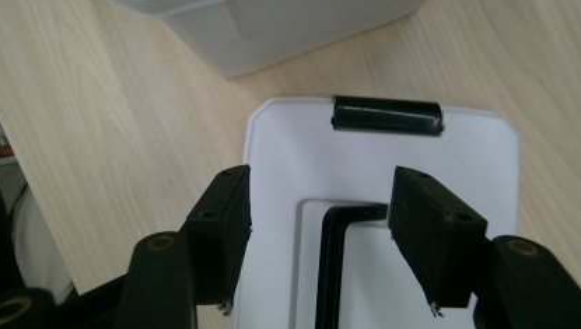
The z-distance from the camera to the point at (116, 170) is 21.7 cm.
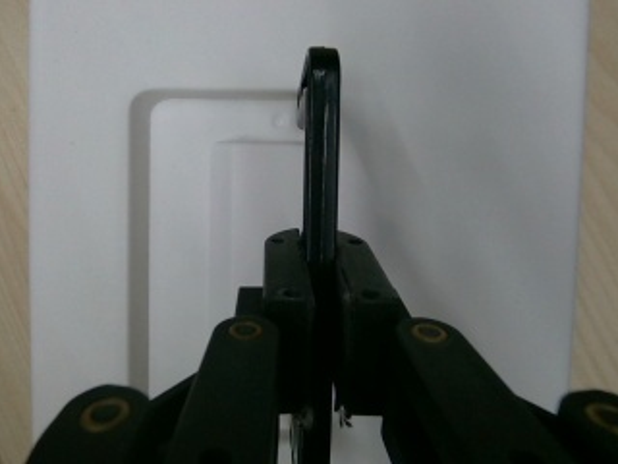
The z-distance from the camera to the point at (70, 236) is 19.9 cm.
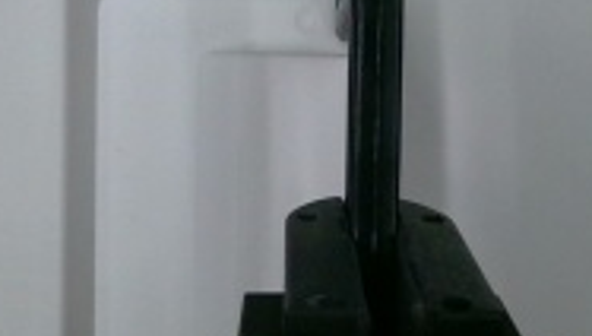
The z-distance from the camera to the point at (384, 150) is 9.2 cm.
